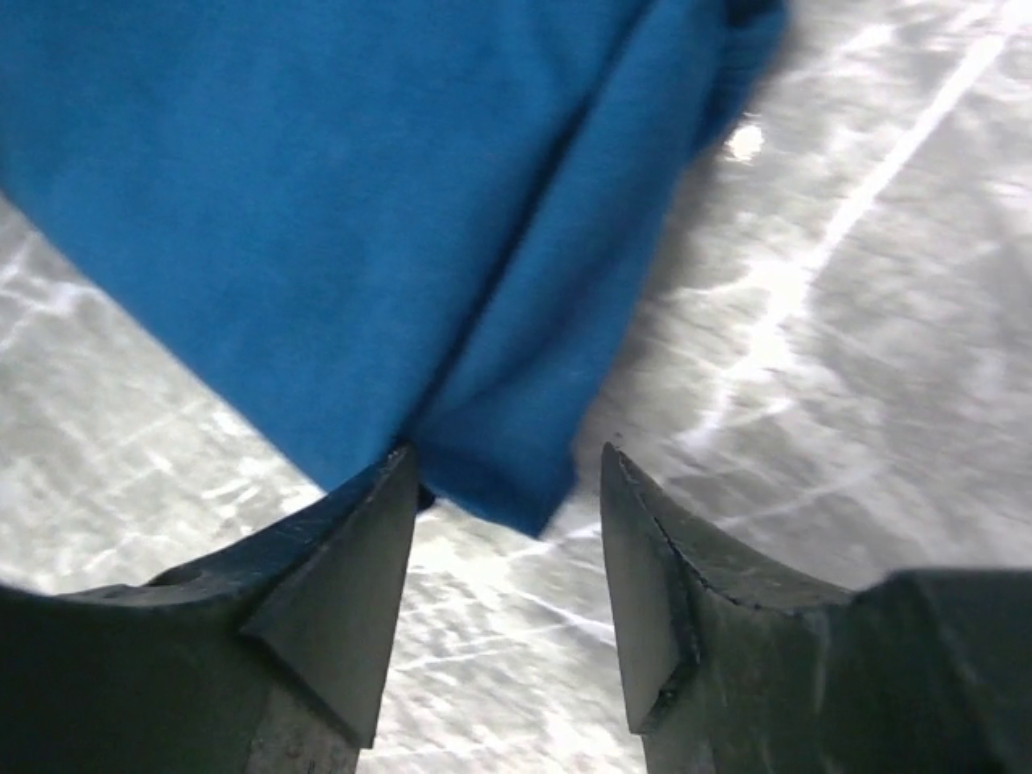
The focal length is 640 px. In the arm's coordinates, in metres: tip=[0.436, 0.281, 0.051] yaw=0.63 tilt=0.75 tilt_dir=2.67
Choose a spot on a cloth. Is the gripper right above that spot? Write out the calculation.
Cloth: pixel (381, 213)
Going straight down, the gripper lands at: (515, 455)
Error right in the image ≈ -0.023 m
Error up in the image ≈ 0.056 m
Image right, in the arm's axes = (cos(yaw), sin(yaw)) = (cos(0.63), sin(0.63)) = (0.808, 0.589)
Image up, in the arm's axes = (-sin(yaw), cos(yaw)) = (-0.589, 0.808)
Move = error right × image right + error up × image up = -0.023 × (0.808, 0.589) + 0.056 × (-0.589, 0.808) = (-0.052, 0.032) m
Goal = tip + move = (0.436, 0.281) + (-0.052, 0.032) = (0.384, 0.313) m
Distance to move = √((-0.052)² + 0.032²) = 0.061 m
Lined up (within 0.02 m)? 0.061 ≥ 0.02, so no
